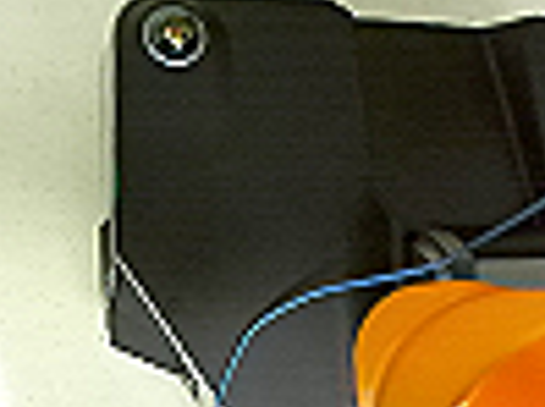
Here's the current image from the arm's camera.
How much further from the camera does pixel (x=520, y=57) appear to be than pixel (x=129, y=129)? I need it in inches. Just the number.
3.9

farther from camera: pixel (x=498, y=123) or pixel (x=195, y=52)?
pixel (x=498, y=123)

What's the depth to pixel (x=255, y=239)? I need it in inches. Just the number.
16.4

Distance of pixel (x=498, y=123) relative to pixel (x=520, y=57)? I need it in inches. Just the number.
2.8

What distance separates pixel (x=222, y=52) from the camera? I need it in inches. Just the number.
18.0

